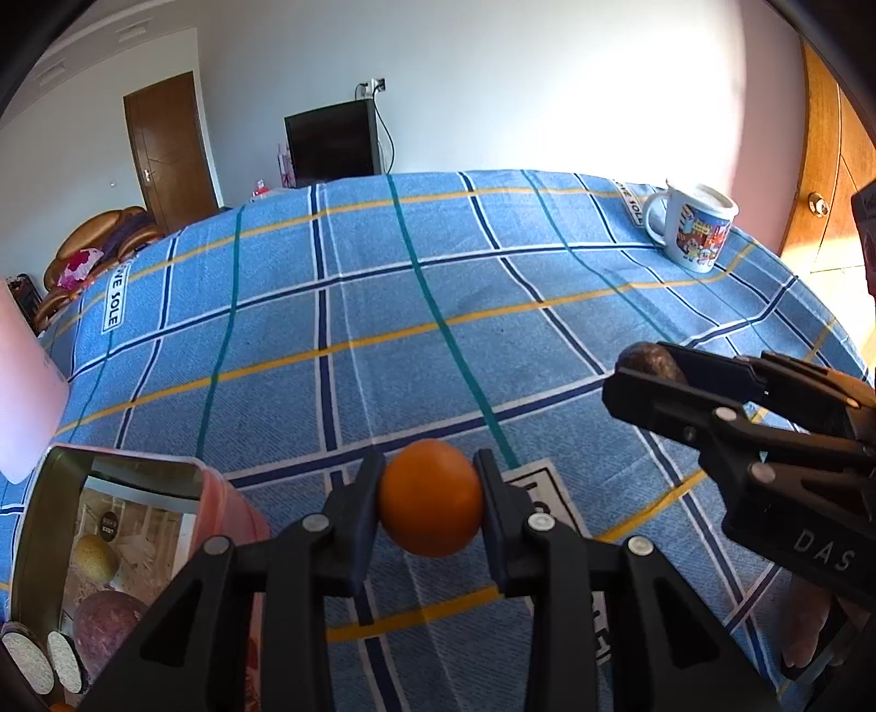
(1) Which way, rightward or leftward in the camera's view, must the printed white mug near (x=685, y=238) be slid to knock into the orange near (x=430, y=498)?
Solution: Leftward.
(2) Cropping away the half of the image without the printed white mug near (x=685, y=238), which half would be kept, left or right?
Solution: Right.
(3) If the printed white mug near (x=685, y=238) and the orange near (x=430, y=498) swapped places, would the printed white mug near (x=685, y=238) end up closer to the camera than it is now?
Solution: Yes.
